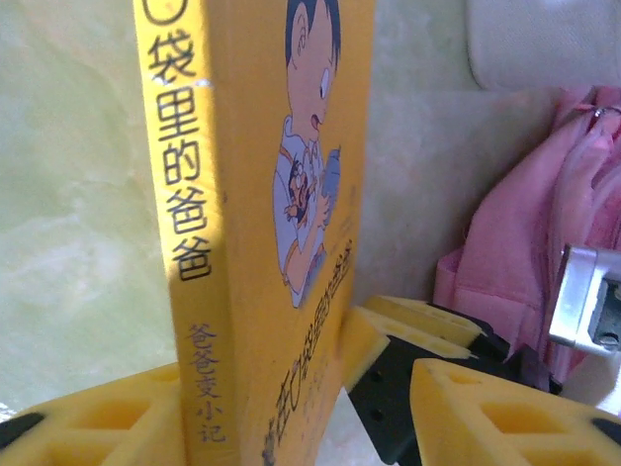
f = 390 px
Input: What's the front-to-back distance from the cover at x=290, y=390 to the surface at x=406, y=235, relative to the camera? Answer in a sentence.
Output: The depth of the surface at x=406, y=235 exceeds that of the cover at x=290, y=390 by 143 millimetres.
Input: Find the distance between the book at x=260, y=241 and the camera. Answer in a sentence.
Output: From the look of it, the book at x=260, y=241 is 73 millimetres from the camera.
Input: How far do you reckon the book at x=260, y=241 is from the cover at x=290, y=390? Answer in a sentence.
Output: Measured in 3D, the distance from the book at x=260, y=241 to the cover at x=290, y=390 is 52 millimetres.
Input: How far would I have to move to get from the surface at x=406, y=235 to the surface at x=53, y=274 in a straight line? Answer in a sentence.
Output: Measured in 3D, the distance from the surface at x=406, y=235 to the surface at x=53, y=274 is 191 millimetres.
Input: Where along the depth axis is the surface at x=92, y=408, counting from the camera? Answer in a sentence.
Output: From the viewpoint of this photo, the surface at x=92, y=408 is 68 millimetres away.
Input: Give the depth of the surface at x=258, y=82 relative to the camera. Answer in a sentence.
Output: The surface at x=258, y=82 has a depth from the camera of 66 millimetres.
